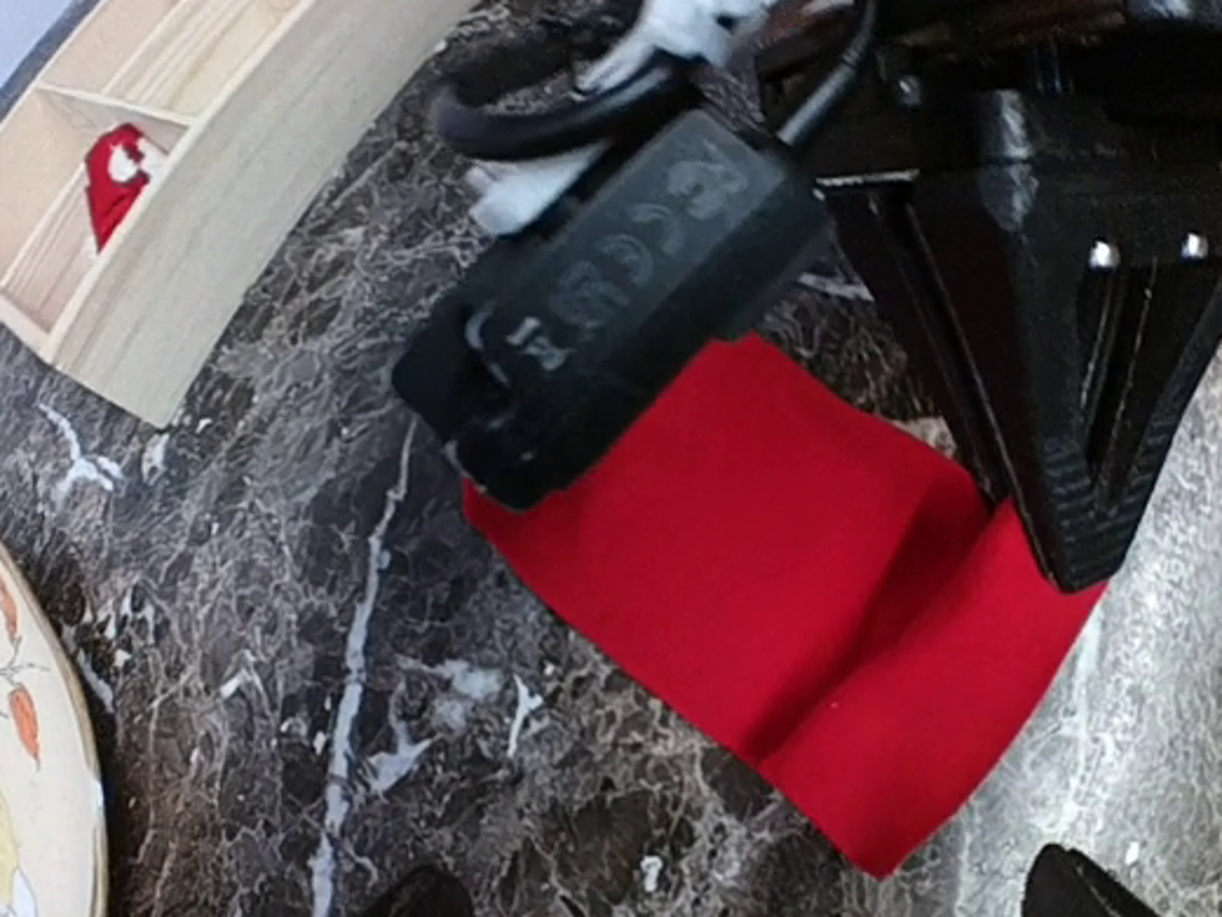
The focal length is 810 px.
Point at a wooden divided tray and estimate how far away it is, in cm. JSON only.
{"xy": [315, 31], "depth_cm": 19.7}
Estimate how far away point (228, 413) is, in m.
0.209
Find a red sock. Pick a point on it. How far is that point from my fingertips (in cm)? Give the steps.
Where the fingertips would meet: at (748, 901), depth ~ 9.0 cm
Red sock: at (805, 578), depth ~ 17.1 cm
Ahead = object depth - fingertip depth = 17.1 - 9.0 = 8.1 cm
Right of the fingertips ~ 1.4 cm
Down from the fingertips ~ -3.1 cm
Distance = sqrt(ahead**2 + right**2 + down**2) = sqrt(8.1**2 + 1.4**2 + (-3.1)**2) = 8.8 cm
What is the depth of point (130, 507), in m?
0.204
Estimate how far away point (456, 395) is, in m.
0.081
